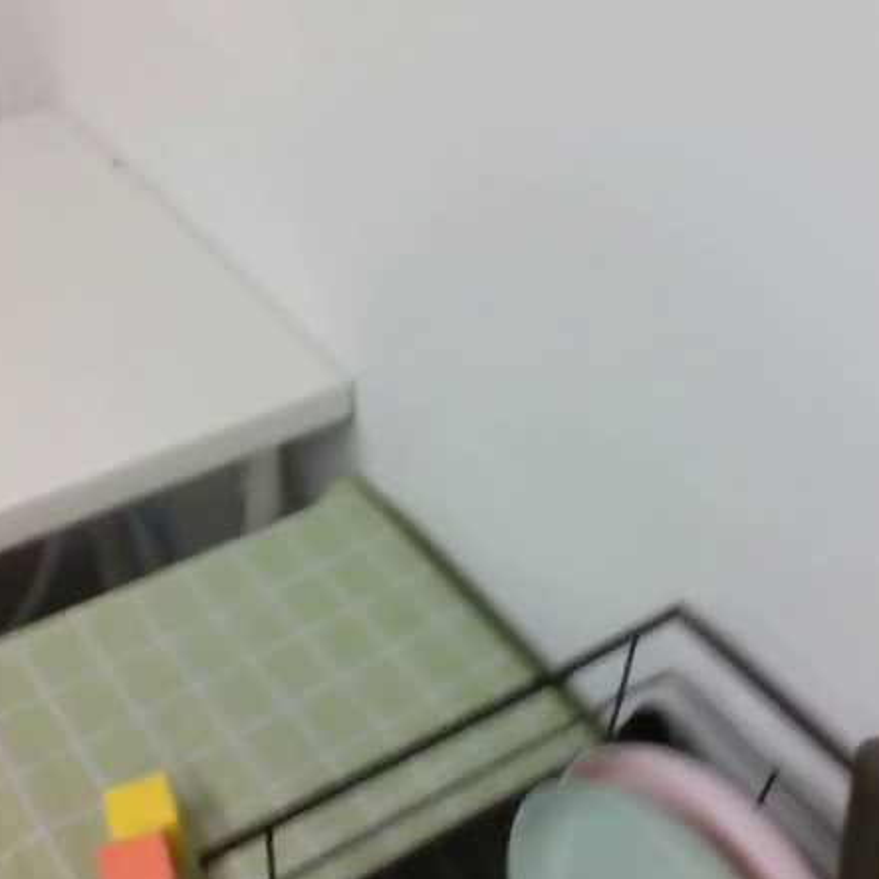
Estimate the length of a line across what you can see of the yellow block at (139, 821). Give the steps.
Real span: about 3.8 cm
Edges: (108, 828), (177, 813)
Span in pixels = sqrt((177 - 108)^2 + (828 - 813)^2) = 71 px
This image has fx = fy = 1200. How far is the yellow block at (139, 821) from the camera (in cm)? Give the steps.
Depth = focal length * real span / span in pixels = 1200 * 3.8 / 71 = 64.2 cm
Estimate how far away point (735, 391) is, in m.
0.587
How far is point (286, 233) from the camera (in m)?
0.955
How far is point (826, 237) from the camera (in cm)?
50.4
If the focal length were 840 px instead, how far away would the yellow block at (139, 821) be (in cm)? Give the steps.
Depth = focal length * real span / span in pixels = 840 * 3.8 / 71 = 45.0 cm
